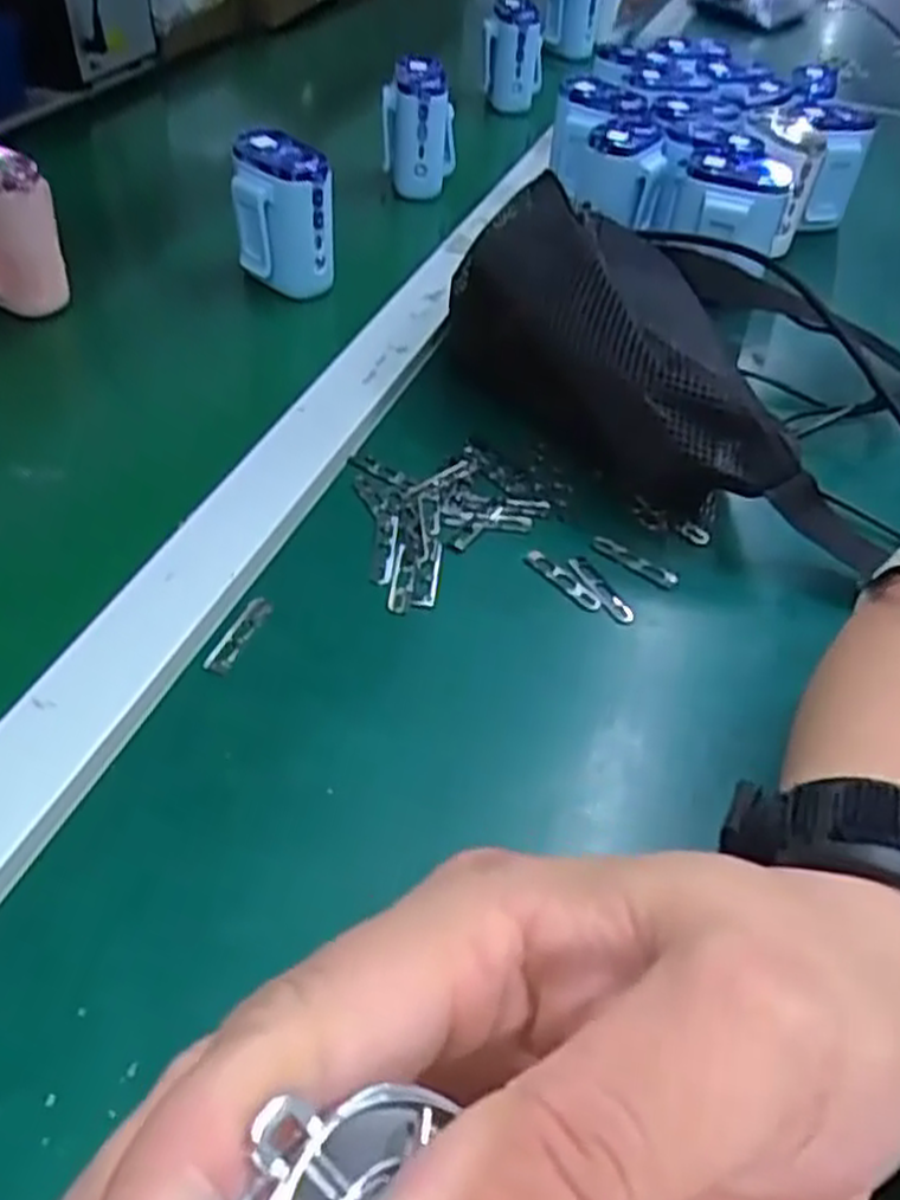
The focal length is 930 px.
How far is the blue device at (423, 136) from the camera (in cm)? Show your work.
Opposite edges: (415, 56), (421, 200)
Physical size ≈ 11.2 cm
Size in pixels = √((421 − 415)² + (200 − 56)²) = 144 px
Distance = focal length × physical size / size in pixels = 930 × 11.2 / 144 = 72.3 cm
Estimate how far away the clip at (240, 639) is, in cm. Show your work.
Opposite edges: (265, 598), (211, 672)
Physical size ≈ 3.8 cm
Size in pixels = √((265 − 211)² + (672 − 598)²) = 92 px
Distance = focal length × physical size / size in pixels = 930 × 3.8 / 92 = 38.4 cm
